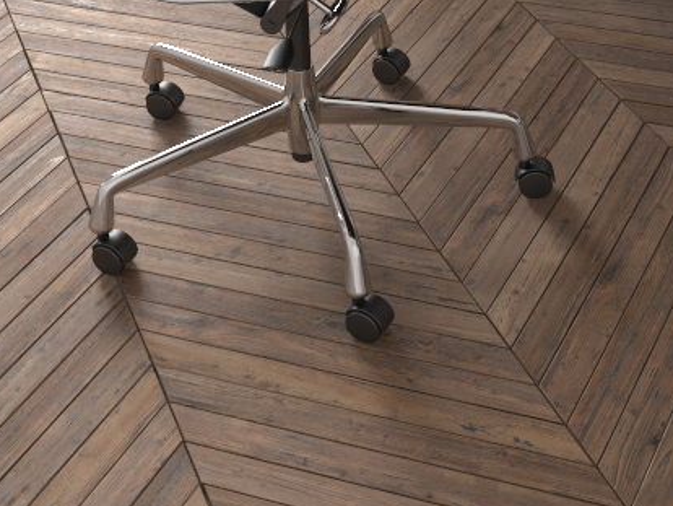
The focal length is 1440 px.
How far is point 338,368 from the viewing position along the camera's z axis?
1.92m

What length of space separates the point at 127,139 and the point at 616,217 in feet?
2.59

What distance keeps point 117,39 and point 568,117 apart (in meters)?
0.83

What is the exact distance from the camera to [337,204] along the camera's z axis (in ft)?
6.37

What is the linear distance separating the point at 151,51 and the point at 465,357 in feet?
2.48

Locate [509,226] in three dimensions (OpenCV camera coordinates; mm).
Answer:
(254, -39, 2130)

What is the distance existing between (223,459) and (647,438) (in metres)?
0.52

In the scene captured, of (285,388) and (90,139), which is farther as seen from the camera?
(90,139)

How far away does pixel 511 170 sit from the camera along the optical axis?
7.34 ft

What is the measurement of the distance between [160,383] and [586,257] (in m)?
0.63

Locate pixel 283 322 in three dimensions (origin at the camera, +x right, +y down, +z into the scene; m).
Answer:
(-0.07, 0.09, 1.99)

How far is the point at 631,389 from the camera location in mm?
1869

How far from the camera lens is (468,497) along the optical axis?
68.6 inches

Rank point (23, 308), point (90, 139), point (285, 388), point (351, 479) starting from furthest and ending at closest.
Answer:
point (90, 139)
point (23, 308)
point (285, 388)
point (351, 479)

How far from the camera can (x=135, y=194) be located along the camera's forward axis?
222 centimetres

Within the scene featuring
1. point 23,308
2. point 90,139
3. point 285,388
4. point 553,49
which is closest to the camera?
point 285,388

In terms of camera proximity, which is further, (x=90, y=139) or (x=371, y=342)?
(x=90, y=139)

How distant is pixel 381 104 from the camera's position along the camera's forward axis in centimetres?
211

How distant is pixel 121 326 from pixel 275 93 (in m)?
0.42

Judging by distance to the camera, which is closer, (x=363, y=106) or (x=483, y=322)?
(x=483, y=322)

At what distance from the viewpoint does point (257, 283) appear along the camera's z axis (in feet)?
6.72

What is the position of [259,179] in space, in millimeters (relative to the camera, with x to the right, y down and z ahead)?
(-120, -114, 2240)

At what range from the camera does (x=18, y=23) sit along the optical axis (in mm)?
2641
